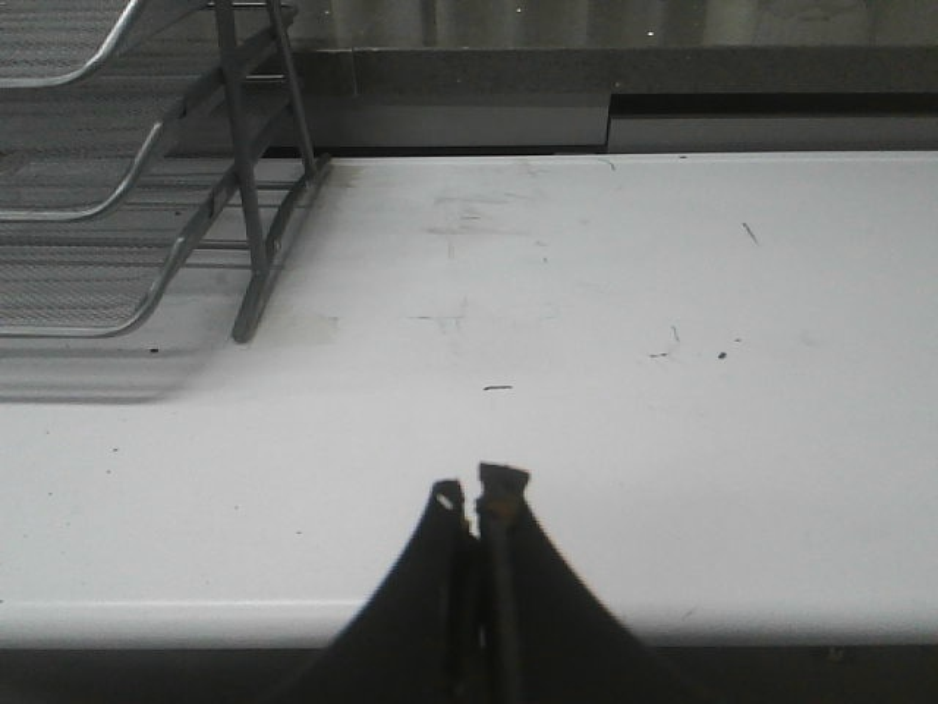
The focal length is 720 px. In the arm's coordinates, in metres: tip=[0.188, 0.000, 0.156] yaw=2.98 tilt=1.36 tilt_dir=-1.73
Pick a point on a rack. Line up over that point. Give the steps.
Rack: pixel (106, 213)
Going straight down, the gripper lands: below the image
Offset right in the image ≈ -0.171 m
Offset up in the image ≈ 0.229 m
Image right, in the arm's axes = (cos(yaw), sin(yaw)) = (cos(2.98), sin(2.98)) = (-0.987, 0.161)
Image up, in the arm's axes = (-sin(yaw), cos(yaw)) = (-0.161, -0.987)
Move = offset right · image right + offset up · image up = -0.171 · (-0.987, 0.161) + 0.229 · (-0.161, -0.987) = (0.132, -0.254) m
Target = tip + move = (0.188, 0.000) + (0.132, -0.254) = (0.320, -0.254) m
Distance to move = √(0.132² + (-0.254)²) = 0.286 m
Lined up before moving (within 0.02 m)? 0.286 ≥ 0.02, so no
